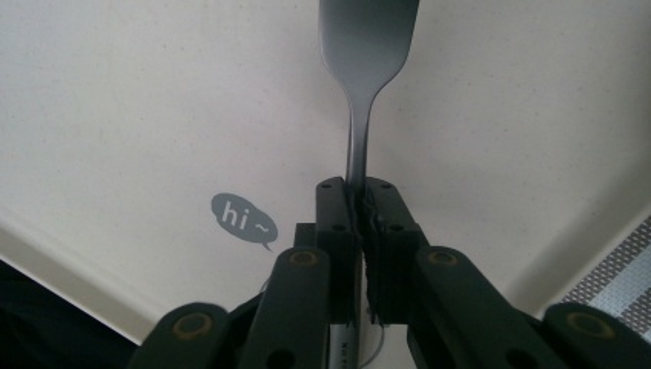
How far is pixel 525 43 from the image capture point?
108 millimetres

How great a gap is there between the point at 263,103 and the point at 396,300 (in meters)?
0.090

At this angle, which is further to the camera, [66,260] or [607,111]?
[66,260]

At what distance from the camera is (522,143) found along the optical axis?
117mm

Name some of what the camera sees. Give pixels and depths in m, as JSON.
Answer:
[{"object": "fork", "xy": [367, 46], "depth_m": 0.076}]

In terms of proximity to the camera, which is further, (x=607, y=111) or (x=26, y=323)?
(x=26, y=323)

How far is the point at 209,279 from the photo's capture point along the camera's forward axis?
6.35 inches

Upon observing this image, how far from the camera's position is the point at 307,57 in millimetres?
124

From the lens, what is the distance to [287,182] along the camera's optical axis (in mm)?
139

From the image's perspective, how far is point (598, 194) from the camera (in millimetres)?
115

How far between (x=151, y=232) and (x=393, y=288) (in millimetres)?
130

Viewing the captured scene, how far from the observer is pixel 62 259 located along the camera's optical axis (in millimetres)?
175

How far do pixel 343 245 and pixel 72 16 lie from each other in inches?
5.95

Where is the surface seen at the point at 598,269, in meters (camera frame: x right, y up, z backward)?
(0.104, -0.032, -0.126)

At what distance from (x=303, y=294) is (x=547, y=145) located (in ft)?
0.339

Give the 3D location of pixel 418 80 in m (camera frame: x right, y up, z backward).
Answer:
(0.033, 0.037, -0.118)

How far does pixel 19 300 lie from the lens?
0.790ft

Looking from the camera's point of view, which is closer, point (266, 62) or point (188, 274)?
point (266, 62)
